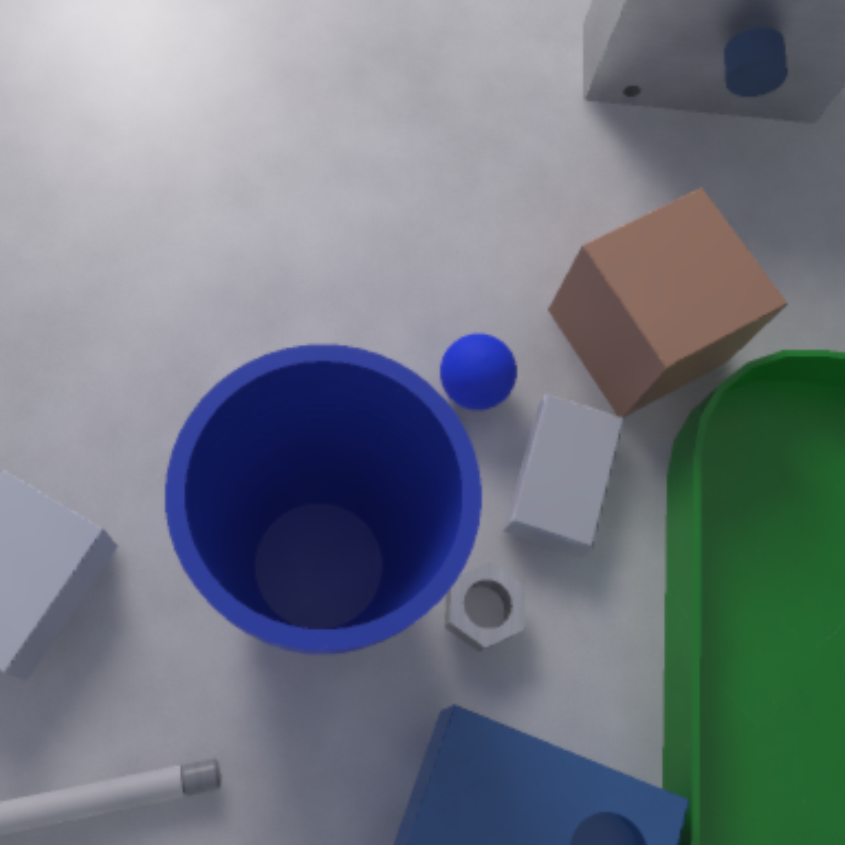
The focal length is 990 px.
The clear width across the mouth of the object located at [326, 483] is 2.8 inches.
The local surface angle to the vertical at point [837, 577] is 90°.
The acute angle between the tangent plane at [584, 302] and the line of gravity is 0°.
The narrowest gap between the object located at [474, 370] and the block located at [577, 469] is 0.5 inches.
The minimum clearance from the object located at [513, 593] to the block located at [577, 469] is 0.6 inches.
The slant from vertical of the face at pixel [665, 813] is 90°.
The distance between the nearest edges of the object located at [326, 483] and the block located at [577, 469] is 1.5 inches.
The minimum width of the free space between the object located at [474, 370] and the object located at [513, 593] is 2.2 inches.
